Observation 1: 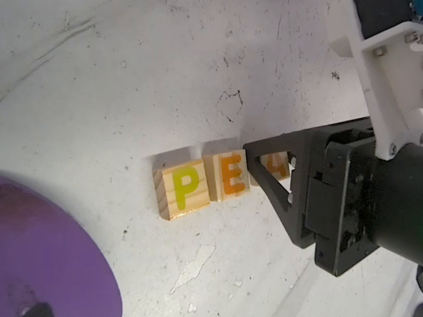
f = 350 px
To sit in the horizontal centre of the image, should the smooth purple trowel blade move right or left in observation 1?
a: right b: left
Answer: a
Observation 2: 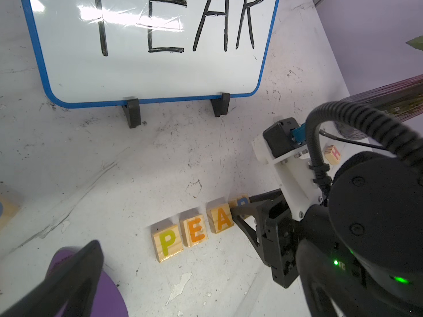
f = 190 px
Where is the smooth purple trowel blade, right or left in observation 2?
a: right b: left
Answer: b
